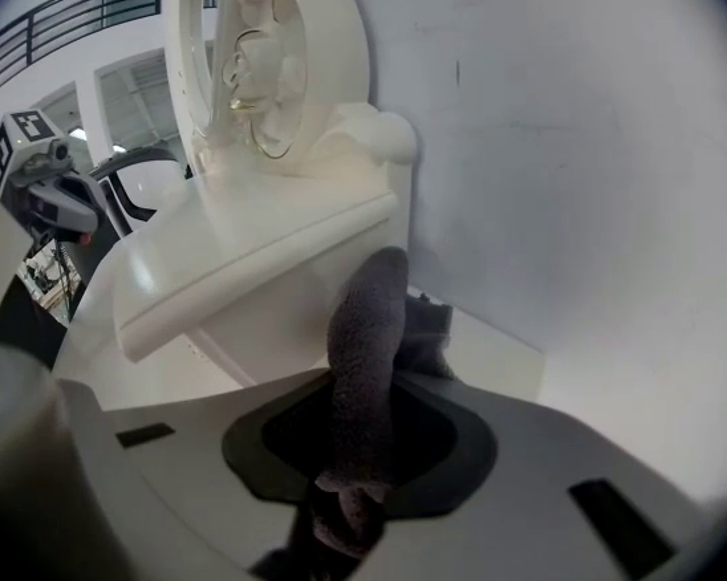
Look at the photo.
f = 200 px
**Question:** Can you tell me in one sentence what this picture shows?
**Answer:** A wrist or gripper camera looks past a grey and black gripper with a bunched dark fuzzy cloth in it, towards a cream-coloured piece of furniture with an ornate upright frame, standing against a pale wall.

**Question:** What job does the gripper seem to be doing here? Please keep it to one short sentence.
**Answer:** It seems to be handling a dark cloth, perhaps to wipe the cream furniture.

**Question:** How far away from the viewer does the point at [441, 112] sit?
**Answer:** 8.3cm.

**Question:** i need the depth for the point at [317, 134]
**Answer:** 9.5cm.

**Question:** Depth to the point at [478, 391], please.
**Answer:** 7.2cm.

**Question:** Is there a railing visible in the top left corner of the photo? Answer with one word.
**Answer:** Yes

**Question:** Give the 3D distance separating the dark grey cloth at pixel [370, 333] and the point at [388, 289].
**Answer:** 2.6cm.

